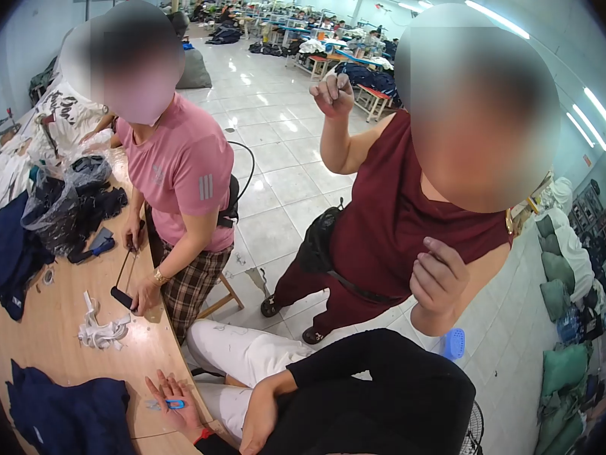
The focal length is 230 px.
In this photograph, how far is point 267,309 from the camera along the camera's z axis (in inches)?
54.43

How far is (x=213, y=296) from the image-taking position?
141.8cm

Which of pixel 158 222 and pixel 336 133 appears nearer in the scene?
pixel 336 133

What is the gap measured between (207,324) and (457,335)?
70.76 inches

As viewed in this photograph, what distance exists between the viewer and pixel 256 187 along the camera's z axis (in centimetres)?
202.0

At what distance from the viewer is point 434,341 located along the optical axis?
4.971ft

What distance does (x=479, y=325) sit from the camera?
70.36 inches

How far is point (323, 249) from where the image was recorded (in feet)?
2.03

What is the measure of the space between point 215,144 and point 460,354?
2.07 metres

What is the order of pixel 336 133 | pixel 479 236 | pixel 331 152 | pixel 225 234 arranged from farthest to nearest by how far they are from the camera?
pixel 225 234 → pixel 331 152 → pixel 336 133 → pixel 479 236

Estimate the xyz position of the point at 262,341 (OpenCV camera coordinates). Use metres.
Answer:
(-0.107, 0.307, 0.570)

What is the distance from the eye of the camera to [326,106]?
1.406 ft

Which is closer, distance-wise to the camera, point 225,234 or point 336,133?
point 336,133

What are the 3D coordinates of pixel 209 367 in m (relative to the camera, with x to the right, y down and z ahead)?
(-0.308, 0.463, 0.623)

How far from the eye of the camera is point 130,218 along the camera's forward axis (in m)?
0.59

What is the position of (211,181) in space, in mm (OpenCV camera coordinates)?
(-177, -88, 419)

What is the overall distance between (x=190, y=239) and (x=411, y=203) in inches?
18.92

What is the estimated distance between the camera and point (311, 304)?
153.0 cm

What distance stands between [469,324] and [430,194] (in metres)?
2.38

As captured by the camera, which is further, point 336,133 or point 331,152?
point 331,152

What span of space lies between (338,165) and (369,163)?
0.16 m

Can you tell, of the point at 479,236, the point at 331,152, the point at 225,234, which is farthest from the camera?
the point at 225,234

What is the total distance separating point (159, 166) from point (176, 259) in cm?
24.4
